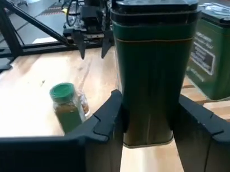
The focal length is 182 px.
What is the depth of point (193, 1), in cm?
6.3
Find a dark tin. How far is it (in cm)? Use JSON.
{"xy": [153, 55], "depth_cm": 7.0}
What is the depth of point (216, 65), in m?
0.171
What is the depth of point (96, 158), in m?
0.046
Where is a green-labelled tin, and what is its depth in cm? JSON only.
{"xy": [219, 55], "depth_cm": 16.3}
